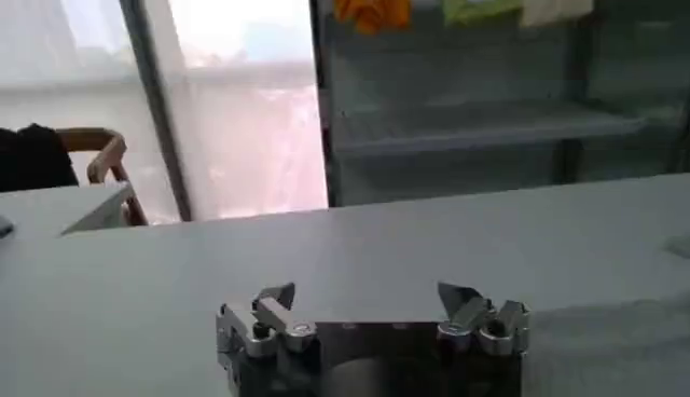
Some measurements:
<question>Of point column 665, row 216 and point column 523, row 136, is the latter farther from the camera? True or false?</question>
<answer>True.</answer>
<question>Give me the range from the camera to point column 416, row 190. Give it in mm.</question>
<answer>1425</answer>
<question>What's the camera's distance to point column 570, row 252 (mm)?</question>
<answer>341</answer>
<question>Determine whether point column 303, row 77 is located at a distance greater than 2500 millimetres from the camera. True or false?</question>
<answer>False.</answer>
